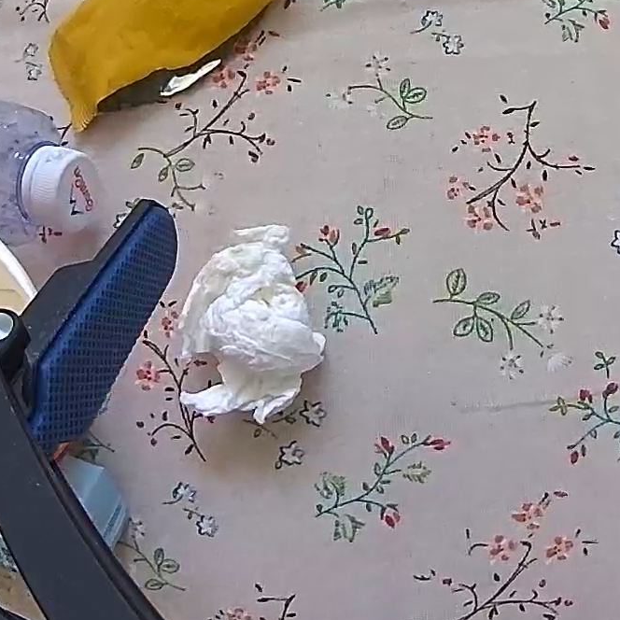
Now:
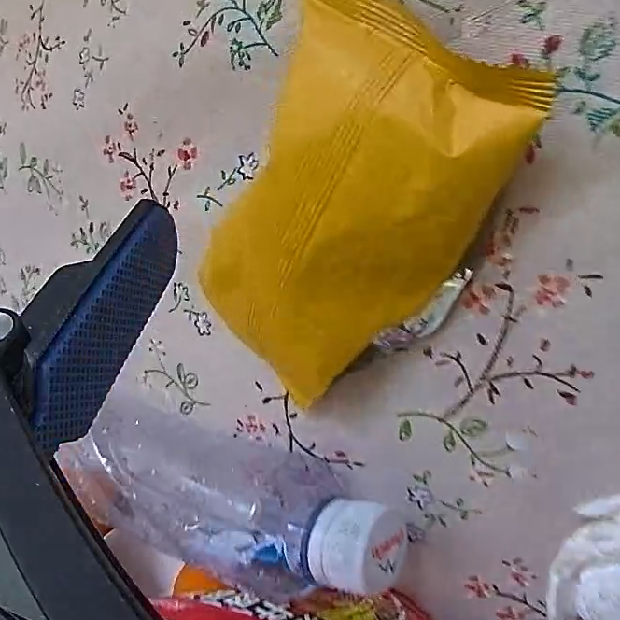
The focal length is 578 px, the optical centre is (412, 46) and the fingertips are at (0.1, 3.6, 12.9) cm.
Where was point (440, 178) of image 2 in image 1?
out of view
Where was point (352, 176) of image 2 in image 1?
out of view
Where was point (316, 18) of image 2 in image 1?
out of view
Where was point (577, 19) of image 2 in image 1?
out of view
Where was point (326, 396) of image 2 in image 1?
[97, 122]
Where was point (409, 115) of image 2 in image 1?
out of view
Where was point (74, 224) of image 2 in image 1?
out of view
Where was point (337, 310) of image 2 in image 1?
[145, 40]
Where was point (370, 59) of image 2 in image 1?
out of view
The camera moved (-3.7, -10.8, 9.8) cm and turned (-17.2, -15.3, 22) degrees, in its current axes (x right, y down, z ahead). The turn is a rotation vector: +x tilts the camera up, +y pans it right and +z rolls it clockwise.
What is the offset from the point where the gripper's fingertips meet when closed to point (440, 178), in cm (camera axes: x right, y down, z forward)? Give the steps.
Match in image 1: out of view, so can't triangulate
Depth by eye ~ 13.1 cm
Right of the camera = (x - centre x) * depth / focal length = (440 - 412) * 13.1 / 578 = 0.6 cm
Down from the camera = (y - centre y) * depth / focal length = (178 - 46) * 13.1 / 578 = 3.0 cm
Offset = (right, down, depth) - fingertips = (0.6, 3.0, 13.1) - (0.1, 3.6, 12.9) = (0.5, -0.6, 0.2) cm
Between the fingers? yes
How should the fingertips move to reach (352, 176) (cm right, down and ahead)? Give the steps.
Match in image 1: out of view, so can't triangulate
Depth by eye ~ 13.5 cm
Right of the camera = (x - centre x) * depth / focal length = (352 - 412) * 13.5 / 578 = -1.4 cm
Down from the camera = (y - centre y) * depth / focal length = (176 - 46) * 13.5 / 578 = 3.0 cm
Offset = (right, down, depth) - fingertips = (-1.4, 3.0, 13.5) - (0.1, 3.6, 12.9) = (-1.5, -0.6, 0.6) cm
Between the fingers? maybe
